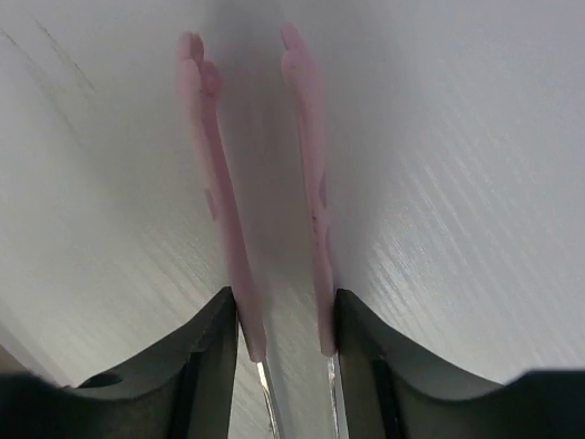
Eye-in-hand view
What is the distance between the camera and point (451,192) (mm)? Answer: Around 140 millimetres.
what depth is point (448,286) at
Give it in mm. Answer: It's about 150 millimetres away.
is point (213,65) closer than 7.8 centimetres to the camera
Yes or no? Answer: No
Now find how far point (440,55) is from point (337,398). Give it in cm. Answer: My estimate is 12.3 centimetres.
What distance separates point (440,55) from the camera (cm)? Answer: Approximately 12.9 centimetres.
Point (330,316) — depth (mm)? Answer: I'd say 151 millimetres.
